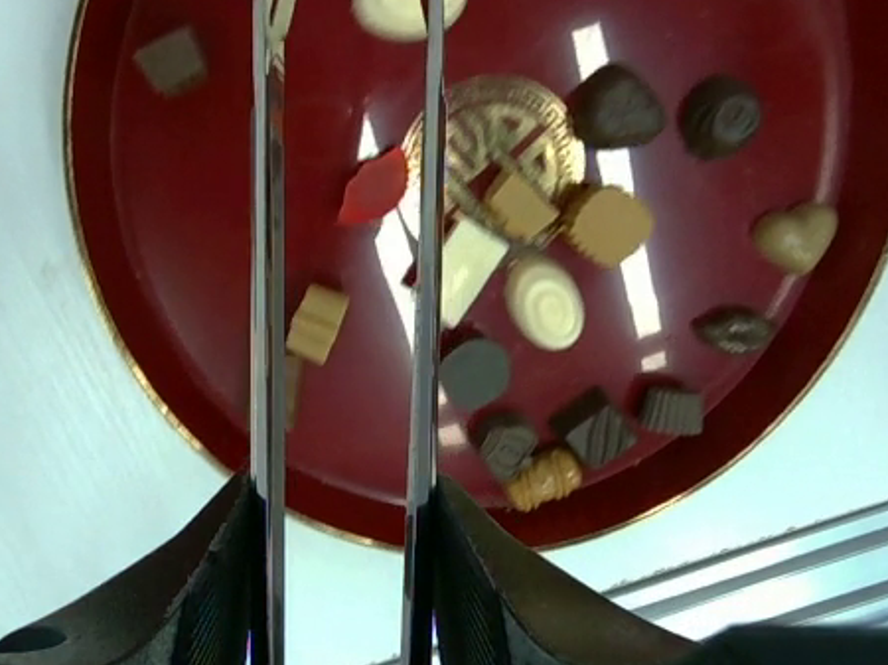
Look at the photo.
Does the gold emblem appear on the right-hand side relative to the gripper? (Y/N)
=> Y
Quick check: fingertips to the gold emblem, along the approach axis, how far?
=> 17.9 centimeters
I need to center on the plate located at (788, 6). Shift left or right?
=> right
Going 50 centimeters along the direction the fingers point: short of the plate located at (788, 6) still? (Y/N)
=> N
